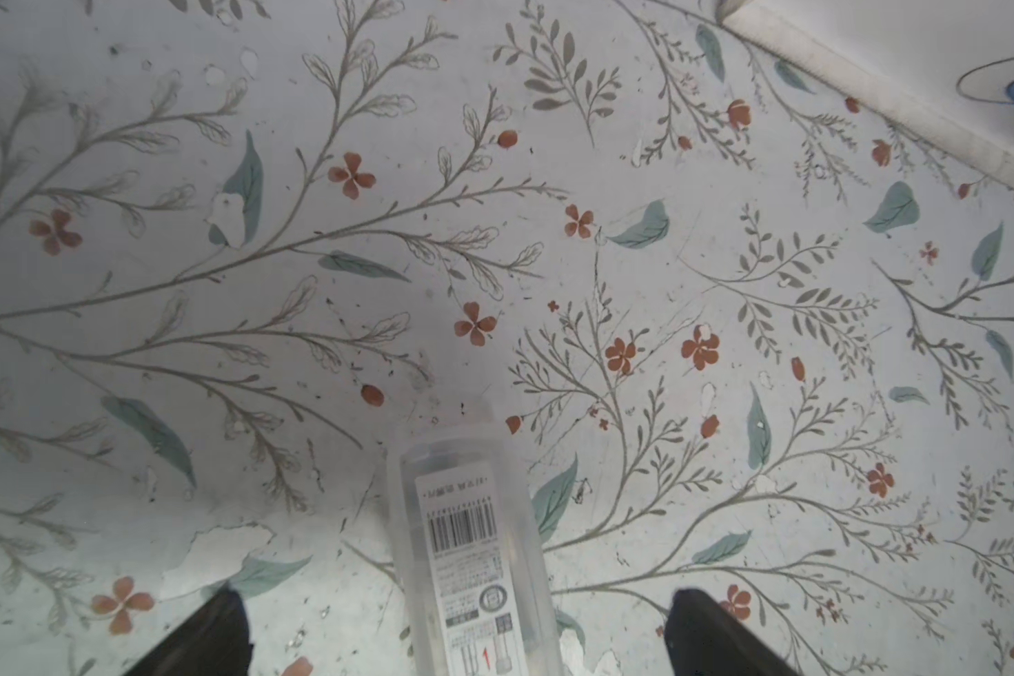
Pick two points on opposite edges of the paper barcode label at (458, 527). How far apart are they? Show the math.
Actual span ~ 2.0 cm
Opposite edges: (430, 534), (493, 519)
Span in pixels = sqrt((493 - 430)**2 + (534 - 519)**2) = 65 px
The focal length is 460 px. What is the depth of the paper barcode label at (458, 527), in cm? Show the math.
Distance from the camera = focal length * actual span / span in pixels = 460 * 2.0 / 65 = 14.2 cm
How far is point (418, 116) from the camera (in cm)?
16.3
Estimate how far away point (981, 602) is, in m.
0.21
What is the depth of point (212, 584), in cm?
14.0
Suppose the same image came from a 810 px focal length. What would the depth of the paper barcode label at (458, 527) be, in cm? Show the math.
Distance from the camera = focal length * actual span / span in pixels = 810 * 2.0 / 65 = 24.9 cm
